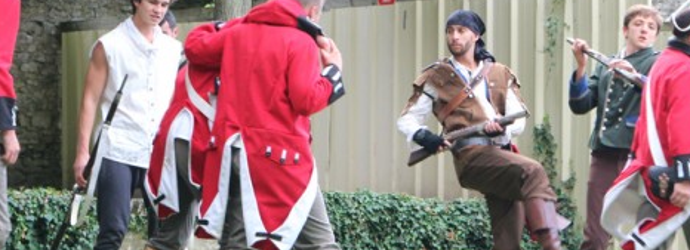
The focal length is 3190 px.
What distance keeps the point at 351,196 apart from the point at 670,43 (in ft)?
34.6

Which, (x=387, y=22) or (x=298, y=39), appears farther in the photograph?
(x=387, y=22)

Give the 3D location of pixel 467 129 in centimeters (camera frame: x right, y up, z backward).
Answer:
(65, -2, -1710)

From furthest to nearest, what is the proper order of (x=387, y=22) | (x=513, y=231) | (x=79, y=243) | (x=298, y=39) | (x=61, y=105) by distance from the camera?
(x=61, y=105) → (x=387, y=22) → (x=79, y=243) → (x=513, y=231) → (x=298, y=39)

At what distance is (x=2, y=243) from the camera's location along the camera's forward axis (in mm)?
13991

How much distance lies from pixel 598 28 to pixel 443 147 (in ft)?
28.9

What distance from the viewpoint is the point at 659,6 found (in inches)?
1717

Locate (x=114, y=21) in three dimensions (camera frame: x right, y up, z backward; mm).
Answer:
(-2717, 1223, -37656)

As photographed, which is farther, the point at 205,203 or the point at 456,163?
the point at 456,163

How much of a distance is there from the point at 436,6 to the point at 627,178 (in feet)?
44.2

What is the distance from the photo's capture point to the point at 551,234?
16.4 m

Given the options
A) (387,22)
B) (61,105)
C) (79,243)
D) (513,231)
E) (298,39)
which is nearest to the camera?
(298,39)

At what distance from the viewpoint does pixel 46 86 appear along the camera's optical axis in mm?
39371

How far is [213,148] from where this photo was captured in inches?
571

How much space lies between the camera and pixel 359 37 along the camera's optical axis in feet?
100

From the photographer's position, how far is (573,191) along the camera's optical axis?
26414 millimetres

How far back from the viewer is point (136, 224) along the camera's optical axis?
24.9 meters

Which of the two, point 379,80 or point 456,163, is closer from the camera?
point 456,163

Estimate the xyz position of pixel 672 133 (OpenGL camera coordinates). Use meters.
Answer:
(1.55, -0.04, -15.08)

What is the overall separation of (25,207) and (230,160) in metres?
9.92

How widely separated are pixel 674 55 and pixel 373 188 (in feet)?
48.3

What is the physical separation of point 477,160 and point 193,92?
91.7 inches

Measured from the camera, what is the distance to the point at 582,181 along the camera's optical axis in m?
26.2
